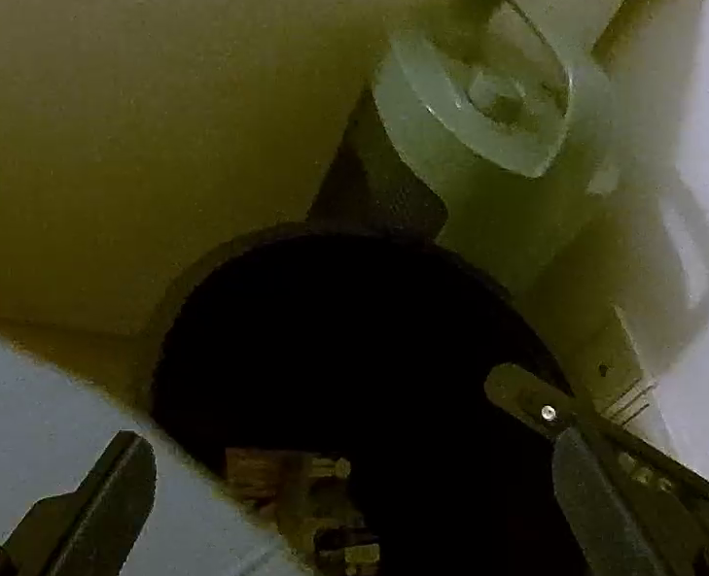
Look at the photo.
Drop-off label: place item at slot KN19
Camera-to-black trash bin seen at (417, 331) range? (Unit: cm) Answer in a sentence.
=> Along the camera's viewing axis, the black trash bin seen at (417, 331) is 43.3 cm out.
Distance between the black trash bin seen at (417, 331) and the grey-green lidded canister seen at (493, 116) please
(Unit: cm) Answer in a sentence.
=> The Euclidean distance from the black trash bin seen at (417, 331) to the grey-green lidded canister seen at (493, 116) measures 16.2 cm.
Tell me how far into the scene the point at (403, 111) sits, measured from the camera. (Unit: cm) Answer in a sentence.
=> The camera is separated from the point at (403, 111) by 39.3 cm.
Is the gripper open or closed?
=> The gripper is open, with its fingers wide apart.
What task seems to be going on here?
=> Putting something into a bin
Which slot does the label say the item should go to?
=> Slot KN19
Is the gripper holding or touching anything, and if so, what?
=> No object can be clearly seen held between the gripper's fingers.
